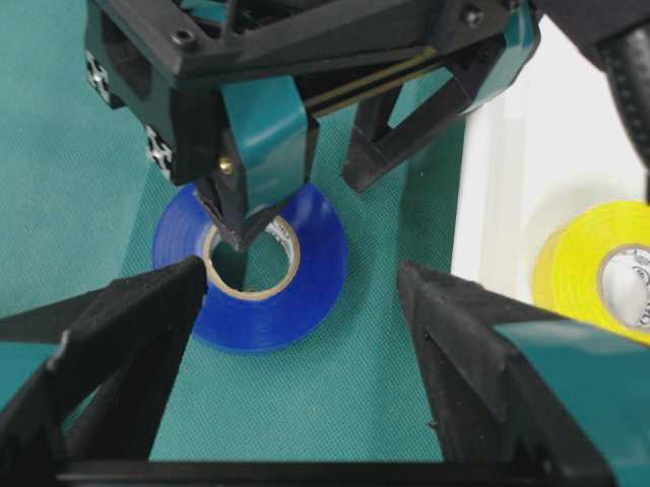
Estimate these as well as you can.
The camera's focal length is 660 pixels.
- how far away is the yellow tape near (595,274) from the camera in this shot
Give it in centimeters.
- 26.5cm
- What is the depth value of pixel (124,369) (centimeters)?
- 12.1cm
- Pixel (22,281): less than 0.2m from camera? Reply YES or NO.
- NO
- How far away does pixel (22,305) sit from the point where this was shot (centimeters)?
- 25.3cm
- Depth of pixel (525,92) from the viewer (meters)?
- 0.307m
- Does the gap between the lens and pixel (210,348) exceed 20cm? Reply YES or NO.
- YES
